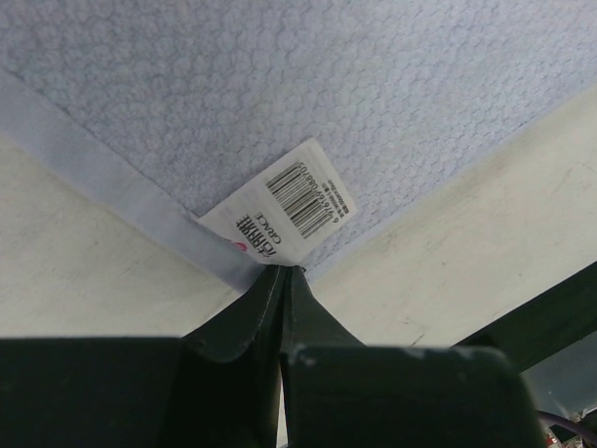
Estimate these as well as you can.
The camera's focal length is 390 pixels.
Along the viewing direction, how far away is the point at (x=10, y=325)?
12.7 cm.
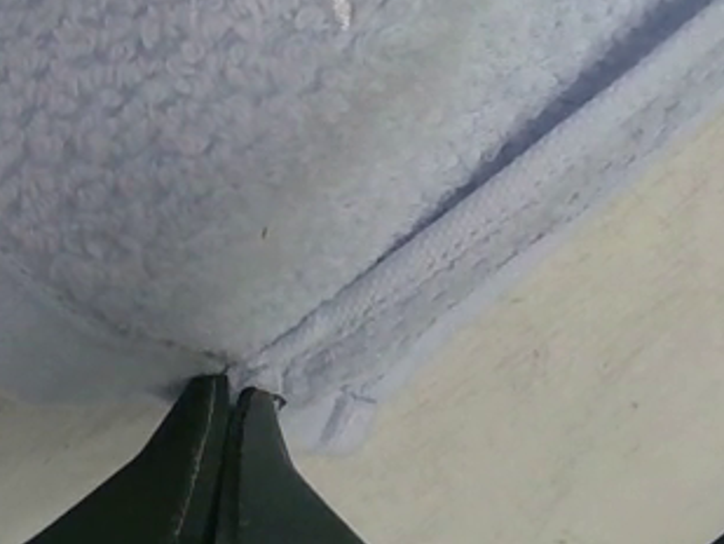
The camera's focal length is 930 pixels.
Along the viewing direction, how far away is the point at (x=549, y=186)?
16.0 cm.
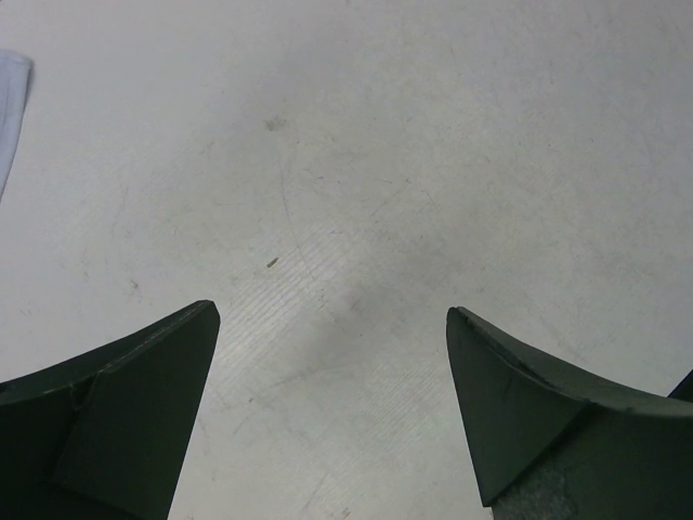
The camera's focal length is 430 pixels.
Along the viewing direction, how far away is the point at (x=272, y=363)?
37.9 cm.
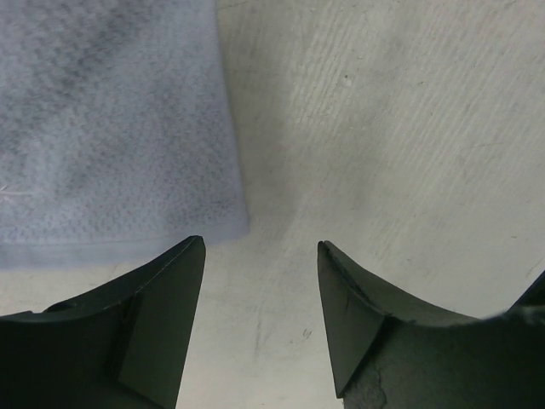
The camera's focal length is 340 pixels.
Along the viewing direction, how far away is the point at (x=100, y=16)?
12.2 cm.
